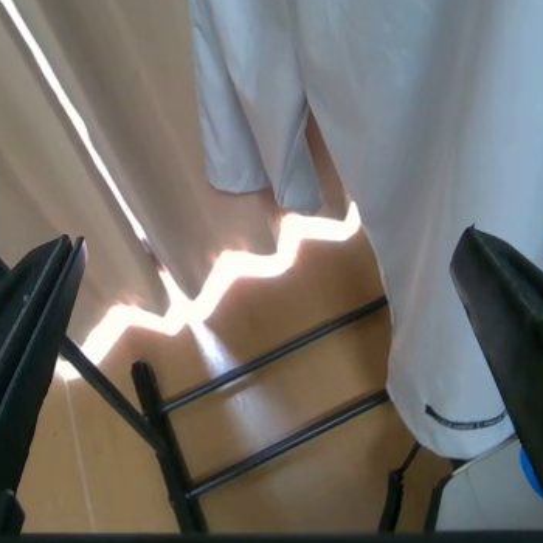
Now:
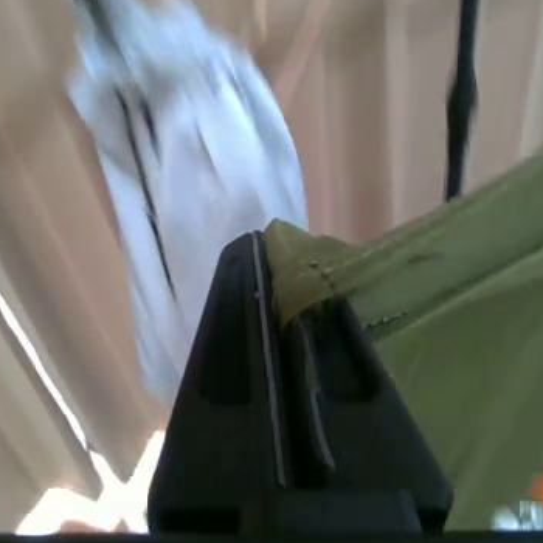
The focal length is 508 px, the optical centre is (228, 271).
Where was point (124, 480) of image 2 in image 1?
[192, 296]
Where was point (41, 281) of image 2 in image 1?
[85, 29]
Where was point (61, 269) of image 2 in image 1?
[109, 13]
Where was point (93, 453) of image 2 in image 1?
[159, 262]
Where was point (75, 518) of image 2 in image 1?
[143, 330]
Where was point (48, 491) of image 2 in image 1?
[115, 306]
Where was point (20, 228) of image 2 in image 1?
out of view
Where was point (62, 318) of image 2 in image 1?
[115, 86]
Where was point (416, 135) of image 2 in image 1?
out of view
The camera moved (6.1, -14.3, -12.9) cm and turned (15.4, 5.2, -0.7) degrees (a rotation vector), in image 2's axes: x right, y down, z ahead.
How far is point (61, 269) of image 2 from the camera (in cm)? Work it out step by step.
Same point in image 1: (109, 13)
Lens distortion: small
With the camera's turn undone = (109, 13) rotated by (-15.4, -5.2, 0.7) degrees = (75, 162)
Disparity in y = 162 − 269 = -107 px
Pixels from centre = 162 − 271 = -109 px
Depth = (focal length × move down − pixels from centre × move ahead) / disparity = (508 × (-14.3) − (-109) × (-12.9)) / (-107) = (-7264.4 − 1406.1) / (-107) = -8670.5 / (-107) = 81.0 cm
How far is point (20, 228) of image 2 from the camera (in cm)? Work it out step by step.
Same point in image 1: out of view, so can't triangulate
Estimated depth ≈ 73.3 cm
